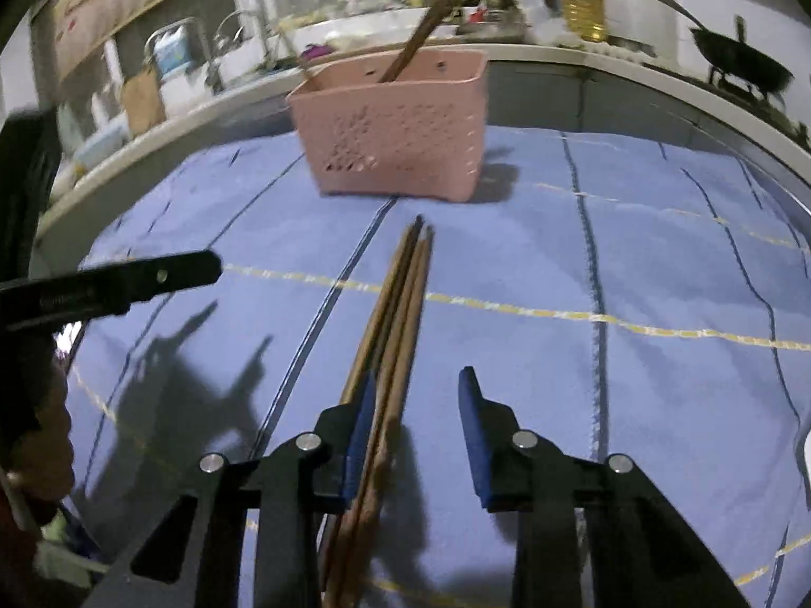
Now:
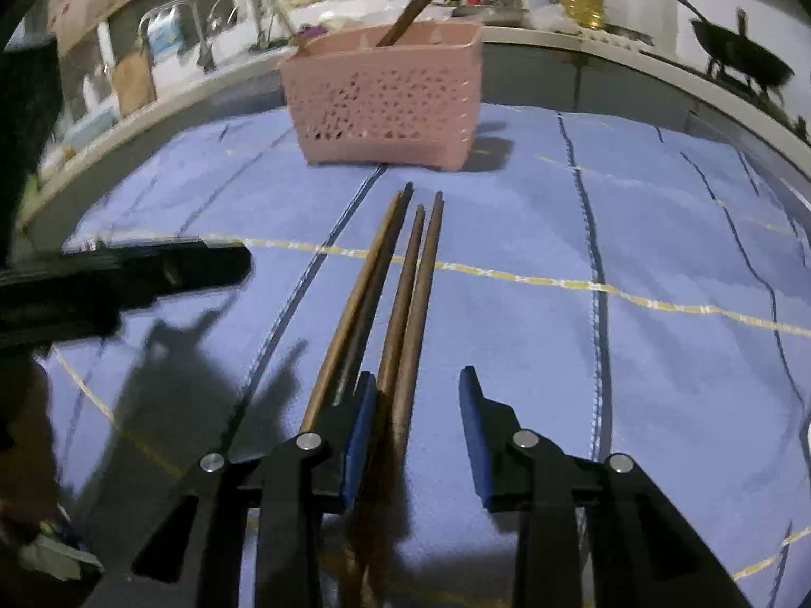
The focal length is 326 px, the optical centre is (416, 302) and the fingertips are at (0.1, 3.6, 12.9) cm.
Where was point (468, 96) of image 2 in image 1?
[474, 130]
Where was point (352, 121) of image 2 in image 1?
[362, 154]
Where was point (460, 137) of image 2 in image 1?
[467, 169]
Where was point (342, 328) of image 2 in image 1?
[358, 363]
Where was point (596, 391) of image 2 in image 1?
[594, 417]
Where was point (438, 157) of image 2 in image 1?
[447, 189]
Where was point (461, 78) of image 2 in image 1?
[467, 112]
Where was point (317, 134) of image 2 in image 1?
[328, 165]
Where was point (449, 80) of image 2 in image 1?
[456, 114]
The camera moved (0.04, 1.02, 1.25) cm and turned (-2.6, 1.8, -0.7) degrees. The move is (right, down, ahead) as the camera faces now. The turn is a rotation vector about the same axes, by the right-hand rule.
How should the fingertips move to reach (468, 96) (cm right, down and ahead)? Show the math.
Match in image 1: (474, 130)
Lens distortion: too large to triangulate
Depth by eye ≈ 19.8 cm
Right of the camera ≈ 3.7 cm
Down from the camera ≈ -14.8 cm
From the fingertips = (right, down, depth) - fingertips = (3.7, -14.8, 19.8) - (0.1, 3.6, 12.9) = (3.6, -18.4, 6.9) cm
If I closed now, would that point be between the fingertips? no
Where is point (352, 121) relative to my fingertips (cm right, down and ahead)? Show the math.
Match in image 1: (362, 154)
Lens distortion: too large to triangulate
Depth by eye ≈ 23.0 cm
Right of the camera ≈ -5.2 cm
Down from the camera ≈ -14.5 cm
From the fingertips = (right, down, depth) - fingertips = (-5.2, -14.5, 23.0) - (0.1, 3.6, 12.9) = (-5.3, -18.1, 10.1) cm
If I closed now, would that point be between the fingertips? no
